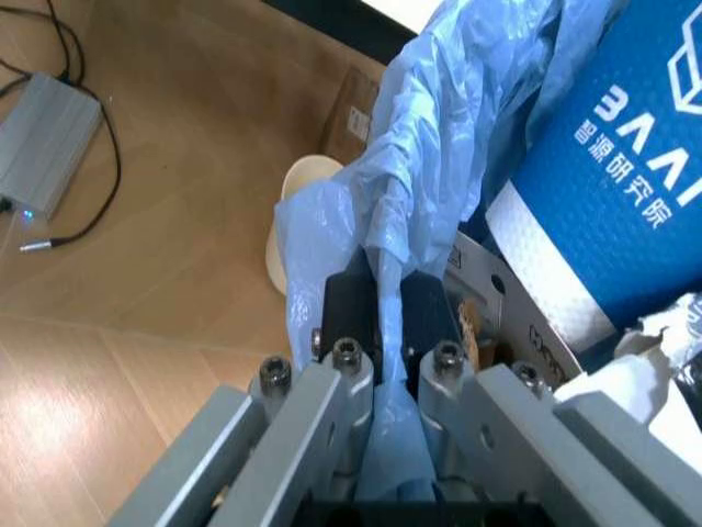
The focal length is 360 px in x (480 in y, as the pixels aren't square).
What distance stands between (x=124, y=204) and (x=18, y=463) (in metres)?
0.44

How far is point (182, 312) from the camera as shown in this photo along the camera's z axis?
0.85 meters

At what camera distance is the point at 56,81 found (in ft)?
2.72

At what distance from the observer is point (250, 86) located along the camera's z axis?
44.54 inches

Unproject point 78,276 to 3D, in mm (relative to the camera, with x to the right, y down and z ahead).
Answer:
(-594, 19, 777)

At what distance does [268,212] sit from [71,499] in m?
0.65

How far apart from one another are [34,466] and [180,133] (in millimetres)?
649

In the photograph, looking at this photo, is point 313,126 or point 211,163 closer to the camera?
point 211,163

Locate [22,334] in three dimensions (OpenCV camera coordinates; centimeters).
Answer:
(-65.1, 10.4, 70.5)

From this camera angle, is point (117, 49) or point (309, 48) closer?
point (117, 49)

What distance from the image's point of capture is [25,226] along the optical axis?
75.8 centimetres

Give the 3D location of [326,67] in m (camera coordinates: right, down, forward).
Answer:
(-0.084, -0.544, 1.314)

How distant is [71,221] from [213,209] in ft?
1.01

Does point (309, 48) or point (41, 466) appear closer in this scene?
point (41, 466)

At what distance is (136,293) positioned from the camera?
0.82 meters

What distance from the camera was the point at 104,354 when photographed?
76.0 cm

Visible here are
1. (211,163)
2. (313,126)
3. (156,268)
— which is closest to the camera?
(156,268)

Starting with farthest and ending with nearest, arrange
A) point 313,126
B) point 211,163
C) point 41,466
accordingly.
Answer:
point 313,126
point 211,163
point 41,466

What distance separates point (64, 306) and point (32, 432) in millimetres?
188

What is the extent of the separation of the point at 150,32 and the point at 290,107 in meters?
0.42

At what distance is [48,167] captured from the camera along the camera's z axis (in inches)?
30.43

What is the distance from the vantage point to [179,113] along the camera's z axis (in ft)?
3.26

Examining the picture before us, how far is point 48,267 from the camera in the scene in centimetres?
75.6
